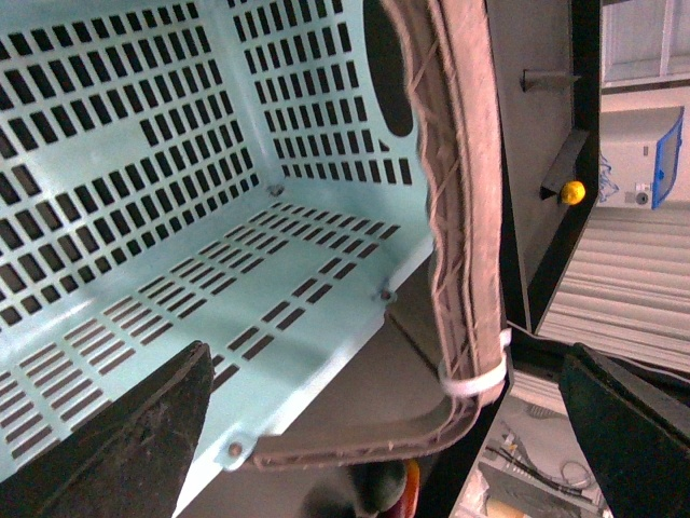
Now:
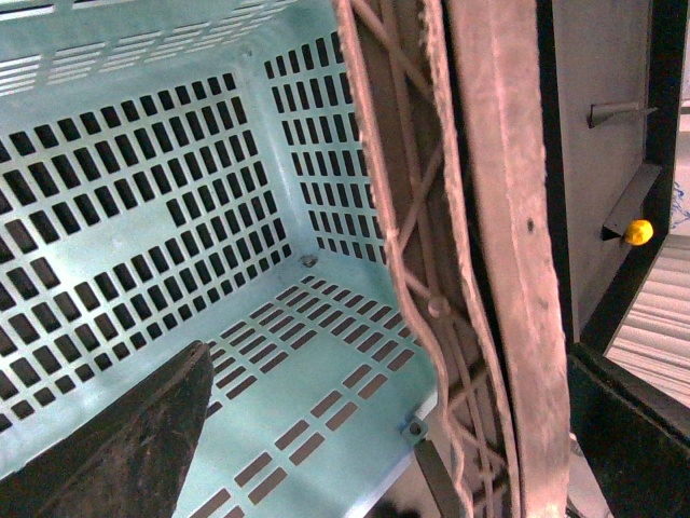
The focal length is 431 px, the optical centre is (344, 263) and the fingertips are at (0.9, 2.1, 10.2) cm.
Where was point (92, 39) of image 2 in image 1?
out of view
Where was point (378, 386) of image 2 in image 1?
[350, 270]
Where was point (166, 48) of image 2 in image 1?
out of view
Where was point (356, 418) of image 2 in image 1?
[331, 293]
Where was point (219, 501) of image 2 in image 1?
[214, 363]
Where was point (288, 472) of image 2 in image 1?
[275, 336]
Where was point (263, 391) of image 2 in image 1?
[244, 286]
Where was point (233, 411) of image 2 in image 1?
[218, 303]
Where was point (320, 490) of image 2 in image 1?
[305, 344]
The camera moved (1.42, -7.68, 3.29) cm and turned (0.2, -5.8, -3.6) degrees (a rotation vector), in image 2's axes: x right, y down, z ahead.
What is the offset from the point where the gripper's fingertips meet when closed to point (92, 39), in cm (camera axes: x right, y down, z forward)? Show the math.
Same point in image 1: out of view, so can't triangulate
Depth ~ 19.9 cm
Right of the camera ~ -11.8 cm
Down from the camera ~ -10.5 cm
From the fingertips = (right, down, depth) - fingertips = (-11.8, -10.5, 19.9) - (0.9, 2.1, 10.2) = (-12.7, -12.6, 9.7) cm
Is that point where the fingertips would close? no
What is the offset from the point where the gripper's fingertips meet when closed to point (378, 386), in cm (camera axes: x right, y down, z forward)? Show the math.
Same point in image 1: (350, 270)
Lens distortion: small
Corrected for the turn = (350, 270) rotated by (-0.2, 5.8, 3.6) degrees = (393, 273)
Parallax in y = 273 - 386 = -113 px
Pixels from centre = 273 - 263 = 10 px
Depth = (focal length * move down - pixels from centre * move ahead) / parallax = (431 * (-7.68) - 10 * 3.29) / (-113) = (-3310.08 - 32.9) / (-113) = -3342.98 / (-113) = 29.6 cm
Right of the camera = (x - centre x) * depth / focal length = (378 - 344) * 29.6 / 431 = 2.3 cm
Down from the camera = (y - centre y) * depth / focal length = (386 - 263) * 29.6 / 431 = 8.4 cm
From the fingertips = (right, down, depth) - fingertips = (2.3, 8.4, 29.6) - (0.9, 2.1, 10.2) = (1.4, 6.3, 19.4) cm
Is that point where the fingertips would close? no
